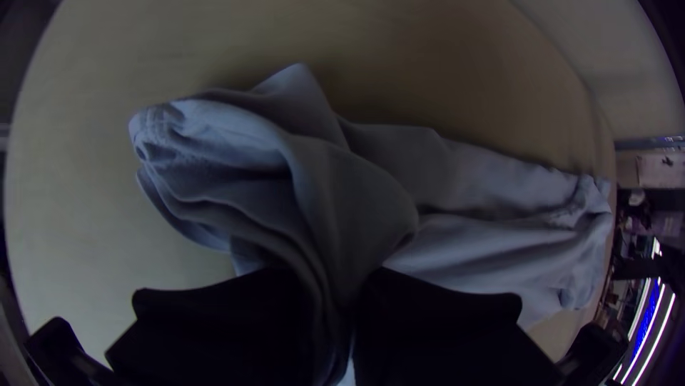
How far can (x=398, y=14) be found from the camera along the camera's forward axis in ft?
0.428

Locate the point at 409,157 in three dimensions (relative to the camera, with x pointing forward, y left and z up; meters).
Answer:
(0.129, -0.045, 0.021)

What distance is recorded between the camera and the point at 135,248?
0.320ft

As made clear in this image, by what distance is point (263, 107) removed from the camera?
96 millimetres

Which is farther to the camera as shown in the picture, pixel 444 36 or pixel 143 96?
pixel 444 36

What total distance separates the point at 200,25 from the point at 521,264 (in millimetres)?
278

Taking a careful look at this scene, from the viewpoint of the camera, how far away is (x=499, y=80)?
0.511ft

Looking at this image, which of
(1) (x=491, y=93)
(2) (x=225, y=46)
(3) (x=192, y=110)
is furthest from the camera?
(1) (x=491, y=93)

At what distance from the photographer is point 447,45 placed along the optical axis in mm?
141

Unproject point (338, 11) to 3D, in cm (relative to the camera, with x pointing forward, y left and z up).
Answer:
(12.0, -0.7, 11.3)

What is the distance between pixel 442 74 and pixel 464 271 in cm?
13.3

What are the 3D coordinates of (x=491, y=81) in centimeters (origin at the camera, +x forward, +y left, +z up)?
(15.3, -13.4, 9.3)

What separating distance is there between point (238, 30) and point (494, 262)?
22.3 cm

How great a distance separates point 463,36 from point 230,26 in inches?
6.80

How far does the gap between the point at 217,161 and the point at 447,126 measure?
0.132 meters

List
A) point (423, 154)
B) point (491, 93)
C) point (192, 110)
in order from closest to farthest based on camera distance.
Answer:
point (192, 110)
point (423, 154)
point (491, 93)

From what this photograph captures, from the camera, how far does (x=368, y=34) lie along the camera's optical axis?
0.125 meters

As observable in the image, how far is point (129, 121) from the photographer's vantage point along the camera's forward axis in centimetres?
9.5

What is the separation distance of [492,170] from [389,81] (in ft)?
0.311

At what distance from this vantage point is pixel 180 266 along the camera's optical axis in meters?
0.104

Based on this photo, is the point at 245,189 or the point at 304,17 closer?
the point at 245,189

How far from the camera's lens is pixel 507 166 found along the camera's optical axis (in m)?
0.146
